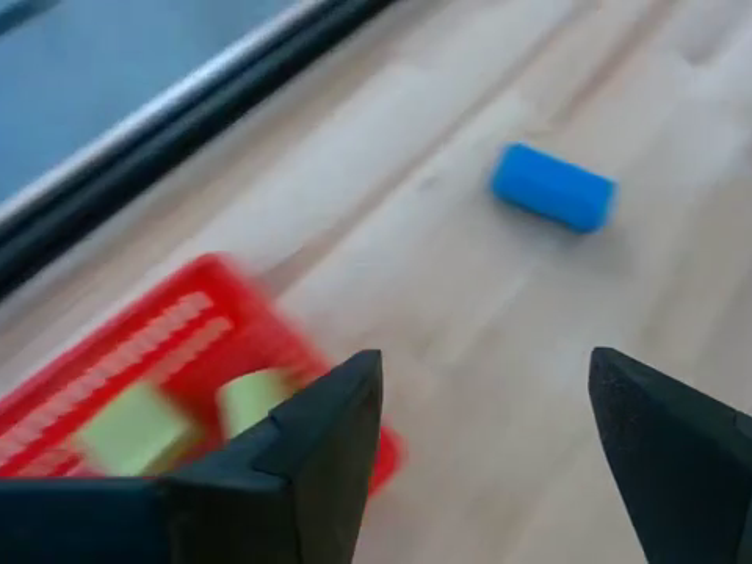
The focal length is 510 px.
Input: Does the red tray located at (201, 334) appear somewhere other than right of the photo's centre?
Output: yes
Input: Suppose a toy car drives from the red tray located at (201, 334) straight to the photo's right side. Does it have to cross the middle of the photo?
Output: yes
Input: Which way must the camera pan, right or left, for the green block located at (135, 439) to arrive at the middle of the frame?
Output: left
